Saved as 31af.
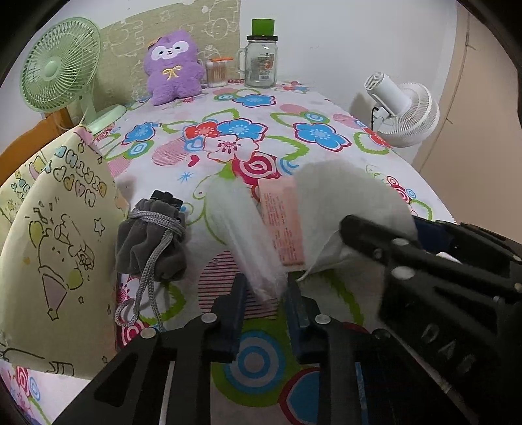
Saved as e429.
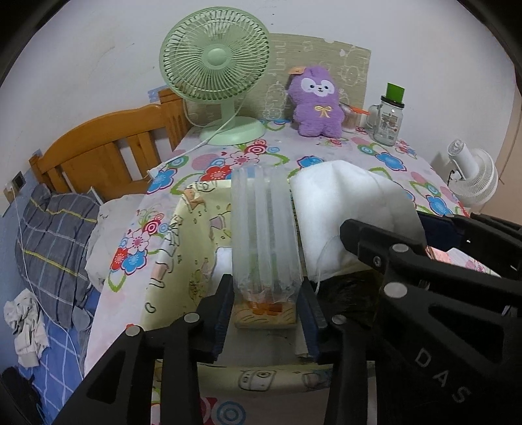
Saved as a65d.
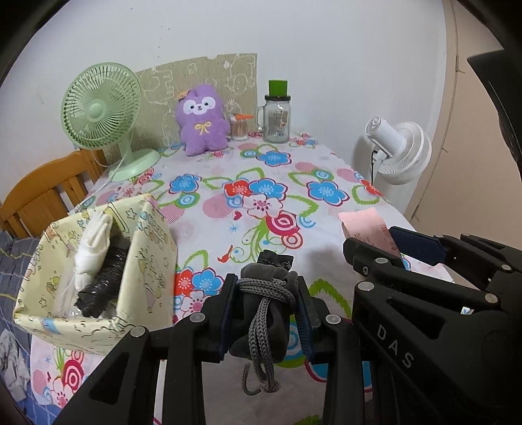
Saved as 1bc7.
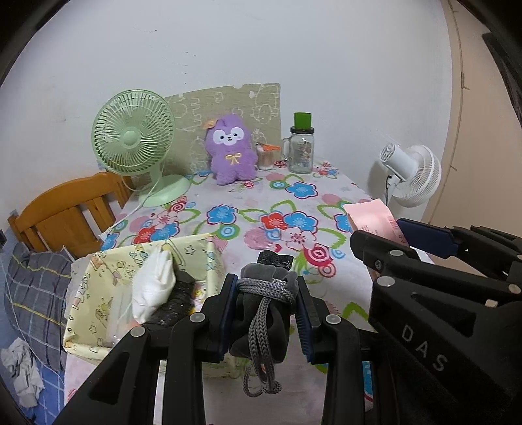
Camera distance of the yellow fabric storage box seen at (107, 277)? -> 232 millimetres
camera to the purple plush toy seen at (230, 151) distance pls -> 530 millimetres
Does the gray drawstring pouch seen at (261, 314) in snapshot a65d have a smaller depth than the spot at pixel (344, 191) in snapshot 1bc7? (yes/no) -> Yes
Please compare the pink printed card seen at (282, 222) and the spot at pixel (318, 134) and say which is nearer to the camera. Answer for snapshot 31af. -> The pink printed card seen at (282, 222)
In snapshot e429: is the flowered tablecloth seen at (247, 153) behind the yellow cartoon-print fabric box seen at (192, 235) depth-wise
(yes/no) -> Yes
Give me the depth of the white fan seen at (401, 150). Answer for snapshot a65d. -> 588 millimetres
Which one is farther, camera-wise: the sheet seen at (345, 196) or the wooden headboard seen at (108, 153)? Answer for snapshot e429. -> The wooden headboard
